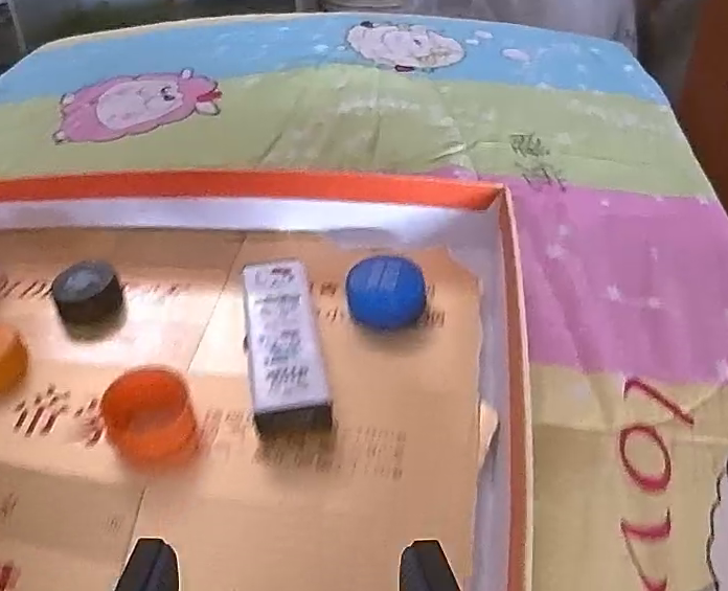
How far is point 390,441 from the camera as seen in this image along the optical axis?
0.658 feet

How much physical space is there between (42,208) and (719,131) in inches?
33.00

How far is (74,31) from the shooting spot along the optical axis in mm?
1747

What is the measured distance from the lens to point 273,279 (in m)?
0.241

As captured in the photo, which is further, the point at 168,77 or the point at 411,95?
the point at 168,77

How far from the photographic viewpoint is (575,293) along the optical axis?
26.1 cm

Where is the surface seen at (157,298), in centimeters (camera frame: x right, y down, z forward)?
(-8.4, 0.0, 25.5)

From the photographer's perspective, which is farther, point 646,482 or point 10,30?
point 10,30

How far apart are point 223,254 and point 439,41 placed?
0.291 m

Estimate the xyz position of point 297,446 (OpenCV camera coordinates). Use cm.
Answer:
(-2.1, 4.7, 19.9)

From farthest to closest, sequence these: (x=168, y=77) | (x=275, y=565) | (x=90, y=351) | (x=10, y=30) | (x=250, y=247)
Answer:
(x=10, y=30) → (x=168, y=77) → (x=250, y=247) → (x=90, y=351) → (x=275, y=565)

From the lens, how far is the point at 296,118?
0.370 meters

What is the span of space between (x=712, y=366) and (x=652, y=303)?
3.8cm

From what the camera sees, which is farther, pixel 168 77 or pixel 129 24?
pixel 129 24

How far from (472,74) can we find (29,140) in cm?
29.9

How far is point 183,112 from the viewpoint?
389 mm

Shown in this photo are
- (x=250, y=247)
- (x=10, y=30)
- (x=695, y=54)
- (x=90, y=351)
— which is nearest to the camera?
(x=90, y=351)

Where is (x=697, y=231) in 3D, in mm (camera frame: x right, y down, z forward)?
(171, -37, 299)

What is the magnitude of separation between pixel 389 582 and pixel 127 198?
0.663ft

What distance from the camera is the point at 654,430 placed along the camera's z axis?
211 millimetres

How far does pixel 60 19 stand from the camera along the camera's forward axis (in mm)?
1720

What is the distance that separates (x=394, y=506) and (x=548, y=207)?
0.179 meters

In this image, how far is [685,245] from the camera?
29.0 centimetres
